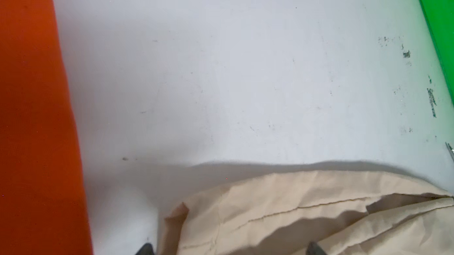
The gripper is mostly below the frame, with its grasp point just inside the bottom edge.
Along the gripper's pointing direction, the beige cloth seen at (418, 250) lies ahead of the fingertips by eight centimetres.
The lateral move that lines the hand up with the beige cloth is eighteen centimetres to the right.
